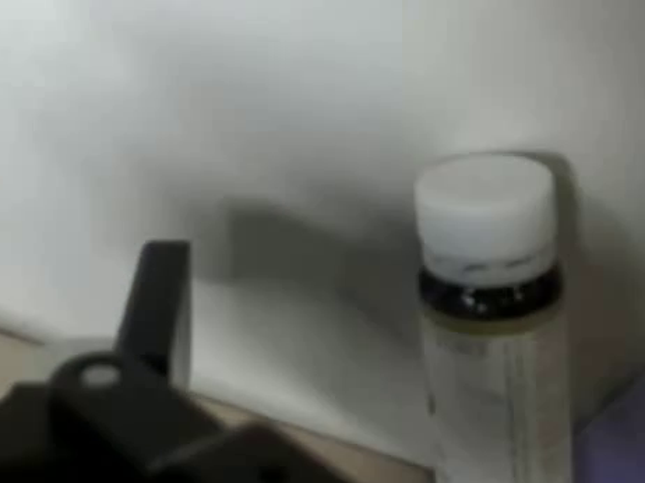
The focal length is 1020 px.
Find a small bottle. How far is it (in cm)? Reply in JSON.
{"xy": [487, 215], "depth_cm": 15.8}
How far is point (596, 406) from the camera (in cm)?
19.3
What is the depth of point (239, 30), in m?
0.167
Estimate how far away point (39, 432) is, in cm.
11.3
